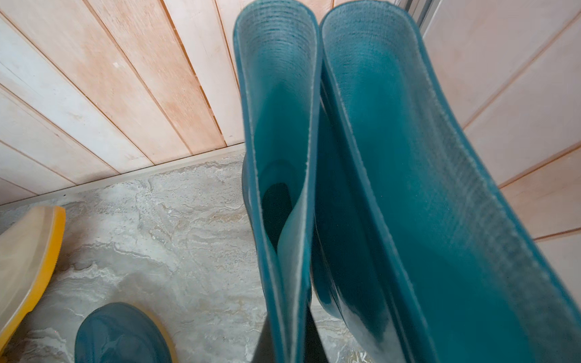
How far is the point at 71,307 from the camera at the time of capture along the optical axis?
0.309 meters

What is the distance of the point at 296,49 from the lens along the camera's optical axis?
0.110m

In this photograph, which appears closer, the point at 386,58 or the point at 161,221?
the point at 386,58

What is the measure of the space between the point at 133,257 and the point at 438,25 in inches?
19.36

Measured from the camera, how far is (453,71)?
0.261 meters

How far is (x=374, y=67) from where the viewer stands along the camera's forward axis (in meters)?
0.110

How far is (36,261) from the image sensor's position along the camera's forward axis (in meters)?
0.269

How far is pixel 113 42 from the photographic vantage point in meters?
0.243

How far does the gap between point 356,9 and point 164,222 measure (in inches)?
14.16

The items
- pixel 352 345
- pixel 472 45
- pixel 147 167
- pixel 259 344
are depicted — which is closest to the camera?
pixel 259 344

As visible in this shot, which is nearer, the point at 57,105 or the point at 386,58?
the point at 386,58

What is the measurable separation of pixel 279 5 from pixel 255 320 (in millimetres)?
310

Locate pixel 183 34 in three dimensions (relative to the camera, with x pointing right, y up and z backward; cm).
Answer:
(-12.0, 15.4, -25.0)

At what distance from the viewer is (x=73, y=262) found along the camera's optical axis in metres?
0.332

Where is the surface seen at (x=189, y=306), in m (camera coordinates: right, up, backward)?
(-0.134, -0.154, -0.304)

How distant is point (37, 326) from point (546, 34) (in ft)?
2.040

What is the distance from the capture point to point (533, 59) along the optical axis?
0.189 metres

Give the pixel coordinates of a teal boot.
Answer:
(280,116)
